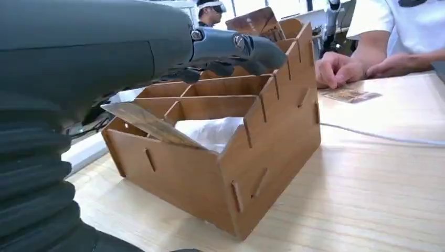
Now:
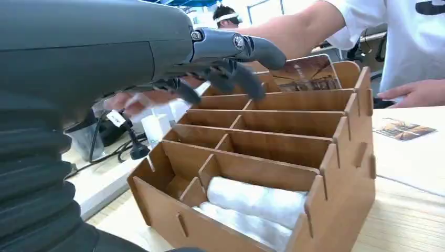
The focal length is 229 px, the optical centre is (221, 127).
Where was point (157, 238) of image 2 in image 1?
[130, 185]
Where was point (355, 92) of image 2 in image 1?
[296, 41]
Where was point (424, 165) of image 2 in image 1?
[366, 119]
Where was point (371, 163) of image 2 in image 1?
[315, 108]
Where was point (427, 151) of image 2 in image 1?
[371, 110]
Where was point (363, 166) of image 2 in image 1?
[305, 108]
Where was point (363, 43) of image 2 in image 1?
[339, 35]
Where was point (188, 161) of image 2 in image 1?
[158, 115]
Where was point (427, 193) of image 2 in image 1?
[363, 137]
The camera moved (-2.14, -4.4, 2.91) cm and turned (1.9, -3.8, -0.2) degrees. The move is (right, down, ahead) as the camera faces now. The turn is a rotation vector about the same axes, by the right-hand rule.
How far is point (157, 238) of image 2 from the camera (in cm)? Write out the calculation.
In image 1: (130, 185)
Lens distortion: small
Without the rotation = (130, 185) rotated by (-1.9, 3.8, 0.2) degrees = (146, 191)
Parallax in y = 191 - 238 = -47 px
Pixels from centre = 191 - 127 = 64 px
Depth = (focal length · move down - pixels from centre · move ahead) / parallax = (229 · (-4.4) - 64 · 2.91) / (-47) = (-1007.6 - 186.24) / (-47) = -1193.84 / (-47) = 25.4 cm
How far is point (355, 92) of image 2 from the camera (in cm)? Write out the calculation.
In image 1: (296, 41)
Lens distortion: small
Without the rotation = (296, 41) rotated by (-1.9, 3.8, 0.2) degrees = (312, 48)
Parallax in y = 48 - 92 = -44 px
Pixels from centre = 48 - 127 = -79 px
Depth = (focal length · move down - pixels from centre · move ahead) / parallax = (229 · (-4.4) - (-79) · 2.91) / (-44) = (-1007.6 - (-229.89)) / (-44) = -777.71 / (-44) = 17.7 cm
